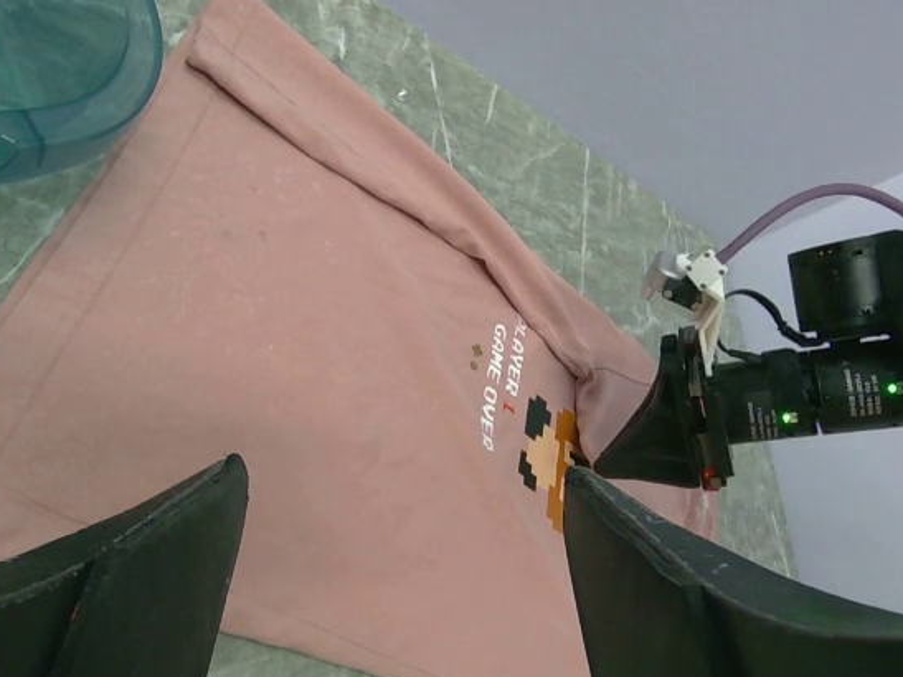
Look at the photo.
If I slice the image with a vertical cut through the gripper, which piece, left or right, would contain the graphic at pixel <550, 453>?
right
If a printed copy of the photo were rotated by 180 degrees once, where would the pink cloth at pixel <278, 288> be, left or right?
right
